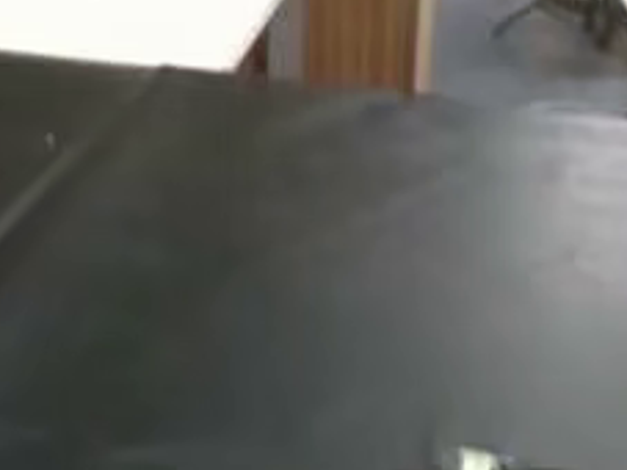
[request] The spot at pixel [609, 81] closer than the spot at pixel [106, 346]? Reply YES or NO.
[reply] NO
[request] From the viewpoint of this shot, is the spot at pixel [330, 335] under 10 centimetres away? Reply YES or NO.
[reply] NO
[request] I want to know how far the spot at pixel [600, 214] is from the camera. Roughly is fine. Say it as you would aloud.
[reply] forty-two centimetres
